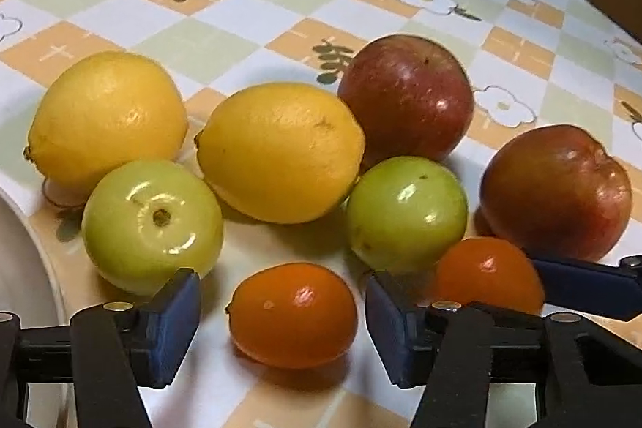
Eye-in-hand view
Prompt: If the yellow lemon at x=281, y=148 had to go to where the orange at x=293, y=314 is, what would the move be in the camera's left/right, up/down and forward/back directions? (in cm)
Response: Right 0.3 cm, then down 4.9 cm, then back 3.7 cm.

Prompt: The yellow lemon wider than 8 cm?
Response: No.

